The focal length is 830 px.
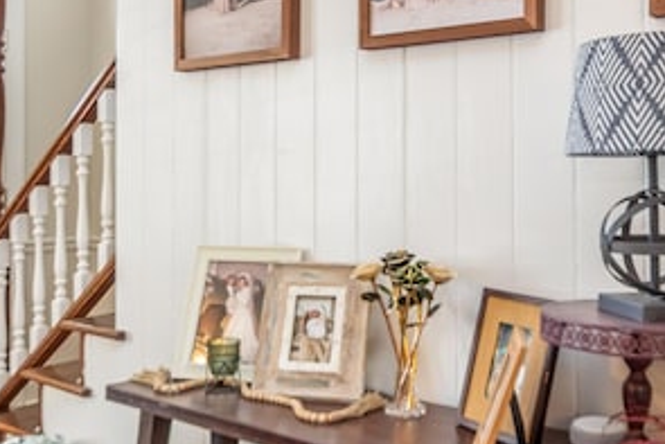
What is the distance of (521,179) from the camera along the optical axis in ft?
5.18

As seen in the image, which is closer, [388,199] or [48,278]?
[388,199]

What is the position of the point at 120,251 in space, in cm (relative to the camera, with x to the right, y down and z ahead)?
(-60, 8, 246)

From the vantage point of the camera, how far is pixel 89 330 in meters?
2.52

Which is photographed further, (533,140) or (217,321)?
(217,321)

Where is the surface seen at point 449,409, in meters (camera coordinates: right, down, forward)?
(0.24, 0.37, 1.69)

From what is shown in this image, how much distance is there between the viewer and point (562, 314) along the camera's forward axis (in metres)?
1.30

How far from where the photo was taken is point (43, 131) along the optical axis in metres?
4.31

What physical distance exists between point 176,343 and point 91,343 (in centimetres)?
44

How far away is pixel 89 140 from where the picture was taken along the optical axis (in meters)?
2.89

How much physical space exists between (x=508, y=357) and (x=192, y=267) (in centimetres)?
110

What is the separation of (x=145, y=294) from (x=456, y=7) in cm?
124

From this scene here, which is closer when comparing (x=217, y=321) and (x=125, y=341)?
(x=217, y=321)

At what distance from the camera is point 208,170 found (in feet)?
7.25

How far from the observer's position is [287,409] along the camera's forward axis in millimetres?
1712

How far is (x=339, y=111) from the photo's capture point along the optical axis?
1898mm

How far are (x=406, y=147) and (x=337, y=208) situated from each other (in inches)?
9.6

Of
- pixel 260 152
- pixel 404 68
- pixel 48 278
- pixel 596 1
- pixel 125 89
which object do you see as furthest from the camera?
pixel 48 278

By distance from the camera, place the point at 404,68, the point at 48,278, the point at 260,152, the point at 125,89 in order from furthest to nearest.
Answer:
the point at 48,278 > the point at 125,89 > the point at 260,152 > the point at 404,68

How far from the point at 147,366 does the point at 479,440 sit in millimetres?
1279

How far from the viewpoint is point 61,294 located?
2.90 m

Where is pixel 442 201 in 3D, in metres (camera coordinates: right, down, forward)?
(0.23, -0.04, 1.71)

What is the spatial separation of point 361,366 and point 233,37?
2.93ft
